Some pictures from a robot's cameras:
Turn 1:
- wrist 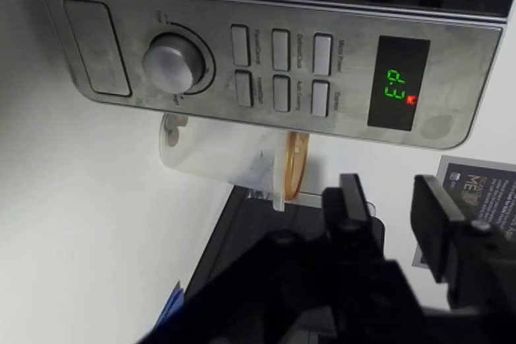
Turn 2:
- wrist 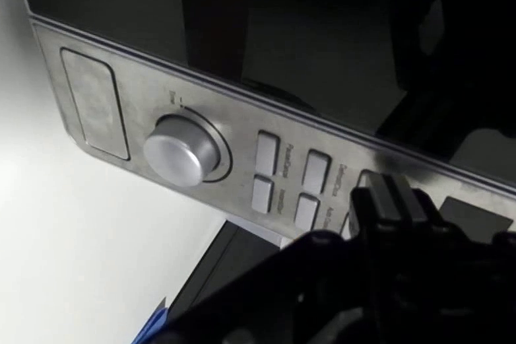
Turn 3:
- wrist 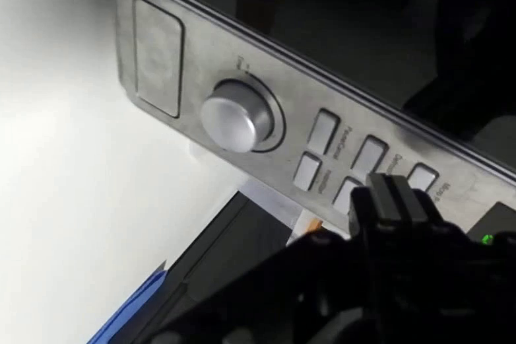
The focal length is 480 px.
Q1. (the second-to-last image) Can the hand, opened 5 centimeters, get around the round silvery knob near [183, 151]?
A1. yes

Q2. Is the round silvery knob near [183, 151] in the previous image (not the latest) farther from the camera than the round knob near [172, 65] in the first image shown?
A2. no

